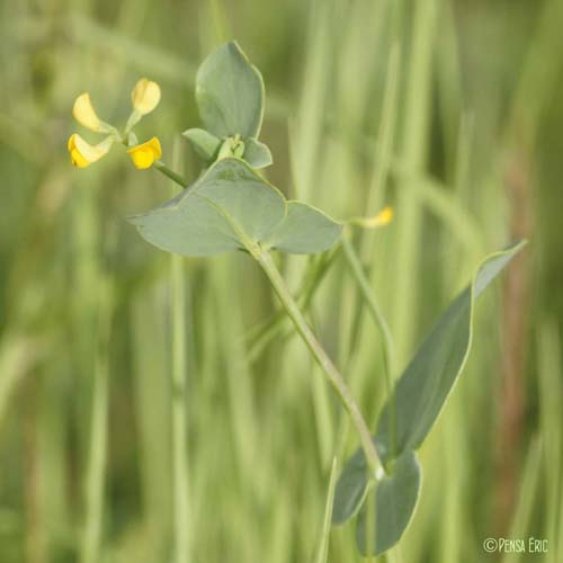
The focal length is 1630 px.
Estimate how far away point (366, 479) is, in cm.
23.9
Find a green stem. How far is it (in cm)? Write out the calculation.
Position in the image: (381, 325)
Edge pixels: (345, 233), (392, 456)
Span in the image = √((392 - 345)² + (456 - 233)²) = 228 px
Physical span ≈ 3.3 cm
Depth = focal length · physical span / span in the image = 1630 · 3.3 / 228 = 23.6 cm
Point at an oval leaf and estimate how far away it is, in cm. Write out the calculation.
Position in the image: (436, 365)
Edge pixels: (384, 457), (524, 241)
Span in the image = √((524 - 384)² + (457 - 241)²) = 257 px
Physical span ≈ 3.7 cm
Depth = focal length · physical span / span in the image = 1630 · 3.7 / 257 = 23.5 cm
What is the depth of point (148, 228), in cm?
21.0
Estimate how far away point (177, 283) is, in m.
0.26
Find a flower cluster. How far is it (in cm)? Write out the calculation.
Position in the image: (112, 133)
Edge pixels: (69, 151), (158, 104)
Span in the image = √((158 - 69)² + (151 - 104)²) = 101 px
Physical span ≈ 1.3 cm
Depth = focal length · physical span / span in the image = 1630 · 1.3 / 101 = 21.0 cm
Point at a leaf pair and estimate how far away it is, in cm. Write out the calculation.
Position in the image: (411, 420)
Edge pixels: (359, 548), (519, 242)
Span in the image = √((519 - 359)² + (548 - 242)²) = 345 px
Physical span ≈ 5.0 cm
Depth = focal length · physical span / span in the image = 1630 · 5.0 / 345 = 23.6 cm
